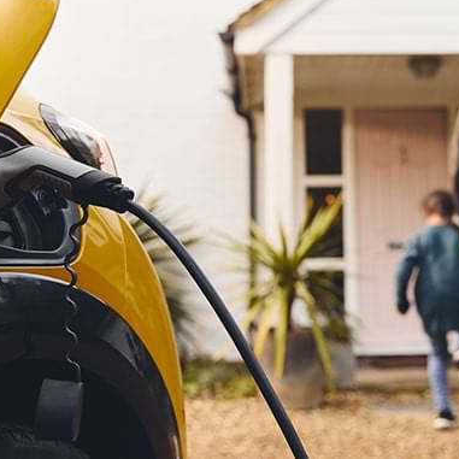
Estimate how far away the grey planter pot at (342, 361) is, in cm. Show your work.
Opposite edges: (339, 342), (345, 387)
Actual span ≈ 33.6 cm
Span in pixels = √((345 - 339)² + (387 - 342)²) = 45 px
Focal length ≈ 890 px
Distance = focal length × actual span / span in pixels = 890 × 33.6 / 45 = 664.5 cm
